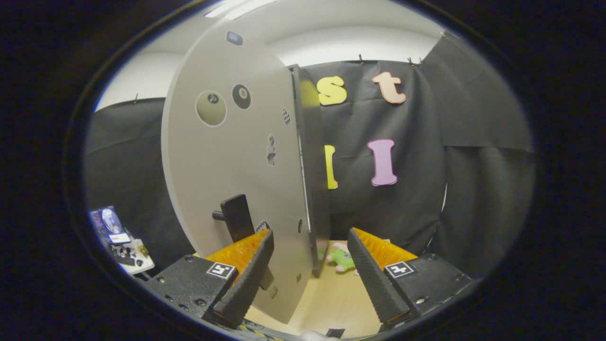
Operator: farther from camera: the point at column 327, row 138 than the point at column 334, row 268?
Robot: Yes.
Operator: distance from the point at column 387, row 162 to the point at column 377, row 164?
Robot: 0.064 m.
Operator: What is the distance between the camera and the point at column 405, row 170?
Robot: 0.761 m.
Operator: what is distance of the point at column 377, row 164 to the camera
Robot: 0.813 m.
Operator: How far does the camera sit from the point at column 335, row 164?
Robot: 0.892 m.
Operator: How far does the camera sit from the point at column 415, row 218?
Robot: 0.769 m.
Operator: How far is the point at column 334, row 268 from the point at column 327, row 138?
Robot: 0.803 m.
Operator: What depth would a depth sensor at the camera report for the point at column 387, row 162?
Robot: 0.791 m.
